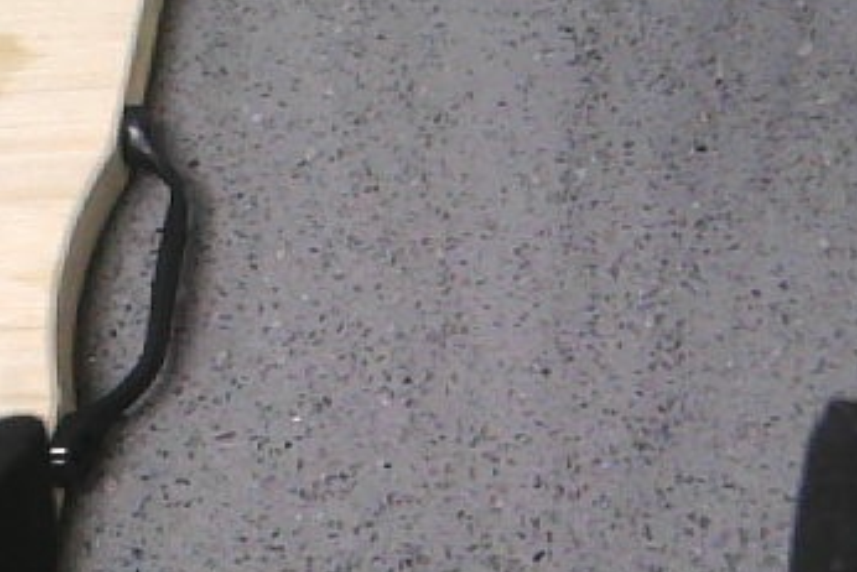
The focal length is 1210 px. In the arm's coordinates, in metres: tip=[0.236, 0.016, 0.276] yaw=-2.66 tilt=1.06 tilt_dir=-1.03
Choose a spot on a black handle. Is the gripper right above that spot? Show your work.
Black handle: at (144, 154)
Where the gripper would land: below the picture
Gap right in the picture ≈ -0.099 m
Gap up in the picture ≈ 0.176 m
Picture right, in the arm's axes = (cos(yaw), sin(yaw)) = (cos(-2.66), sin(-2.66)) = (-0.886, -0.463)
Picture up, in the arm's axes = (-sin(yaw), cos(yaw)) = (0.463, -0.886)
Move = gap right × picture right + gap up × picture up = -0.099 × (-0.886, -0.463) + 0.176 × (0.463, -0.886) = (0.169, -0.110) m
Goal = tip + move = (0.236, 0.016) + (0.169, -0.110) = (0.405, -0.094) m
Length of the move = √(0.169² + (-0.110)²) = 0.202 m
Lined up (within 0.02 m)? 0.202 ≥ 0.02, so no
